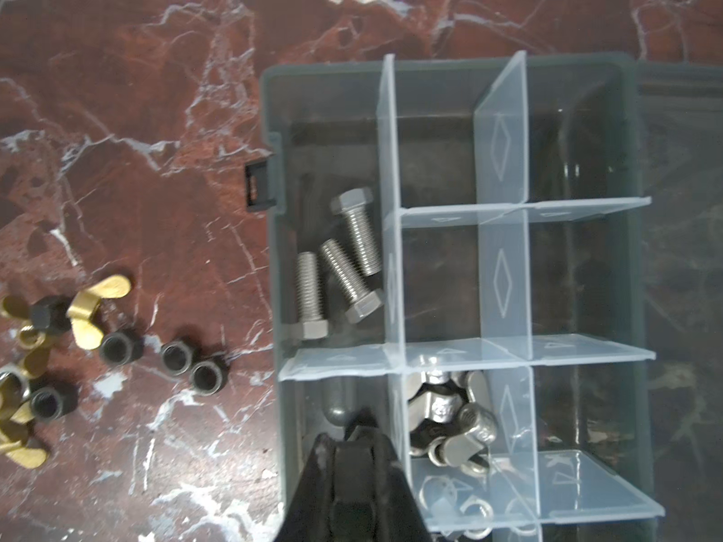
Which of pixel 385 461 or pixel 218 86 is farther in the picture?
pixel 218 86

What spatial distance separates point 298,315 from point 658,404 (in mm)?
253

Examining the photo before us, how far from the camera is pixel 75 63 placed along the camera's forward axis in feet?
0.65

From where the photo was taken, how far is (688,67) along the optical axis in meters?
0.22

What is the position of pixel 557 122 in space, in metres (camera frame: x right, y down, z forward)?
(0.133, -0.094, 0.211)

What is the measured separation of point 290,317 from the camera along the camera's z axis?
17.5 centimetres

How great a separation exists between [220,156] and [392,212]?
12.7cm

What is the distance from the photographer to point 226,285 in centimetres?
20.2

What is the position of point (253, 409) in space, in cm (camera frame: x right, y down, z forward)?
(-7.3, 8.7, 20.2)

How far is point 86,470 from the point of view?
196 millimetres

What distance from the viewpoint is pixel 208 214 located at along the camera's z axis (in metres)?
0.20

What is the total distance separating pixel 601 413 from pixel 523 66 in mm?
208

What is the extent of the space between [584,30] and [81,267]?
374mm

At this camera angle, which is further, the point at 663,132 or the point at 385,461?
the point at 663,132

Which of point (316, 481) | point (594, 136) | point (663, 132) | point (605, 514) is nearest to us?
point (316, 481)

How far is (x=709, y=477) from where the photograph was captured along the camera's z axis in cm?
21.9

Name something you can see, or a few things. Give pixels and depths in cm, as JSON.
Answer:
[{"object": "organizer box", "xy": [279, 262], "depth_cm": 16.1}]

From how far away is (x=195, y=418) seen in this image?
0.20 m
